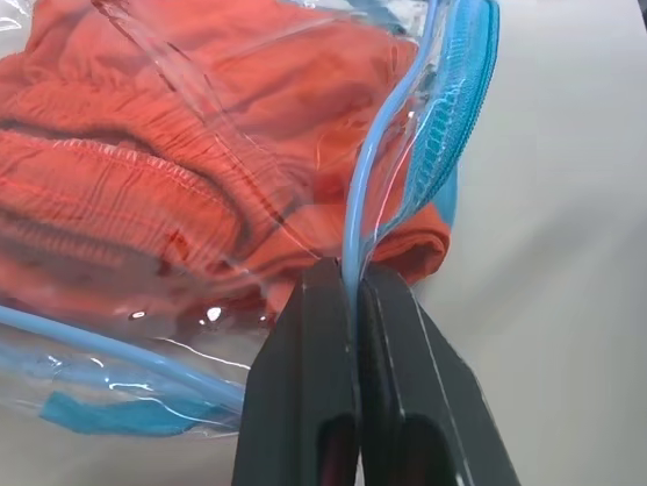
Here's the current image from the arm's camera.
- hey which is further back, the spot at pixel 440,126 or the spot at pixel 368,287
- The spot at pixel 440,126
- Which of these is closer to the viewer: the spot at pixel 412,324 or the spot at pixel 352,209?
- The spot at pixel 412,324
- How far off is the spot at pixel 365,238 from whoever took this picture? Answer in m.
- About 0.093m
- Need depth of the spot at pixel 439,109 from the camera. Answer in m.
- About 0.100m
